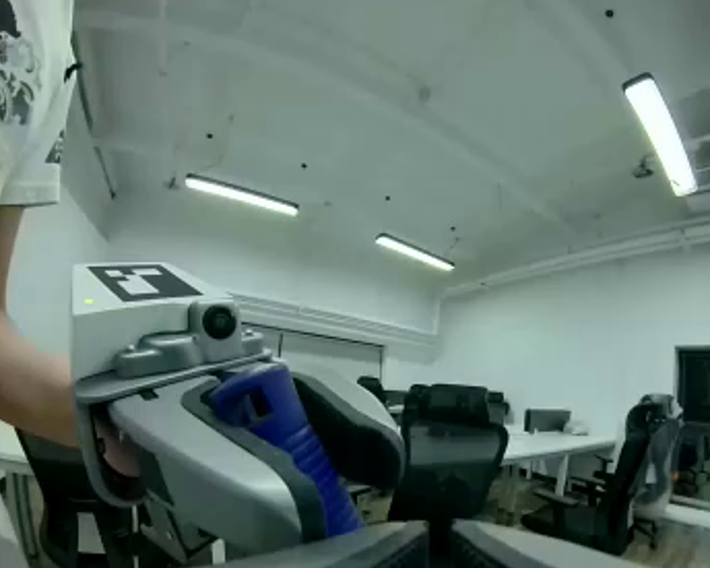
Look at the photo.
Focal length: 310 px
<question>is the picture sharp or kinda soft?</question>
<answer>it's a bit soft, with fine details in the background looking blurry.</answer>
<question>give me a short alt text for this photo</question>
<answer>person holding a gripper device in an office</answer>
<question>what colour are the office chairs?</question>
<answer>the office chairs are black.</answer>
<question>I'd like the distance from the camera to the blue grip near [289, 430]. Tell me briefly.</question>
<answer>Somewhere near 0.4 ft.</answer>
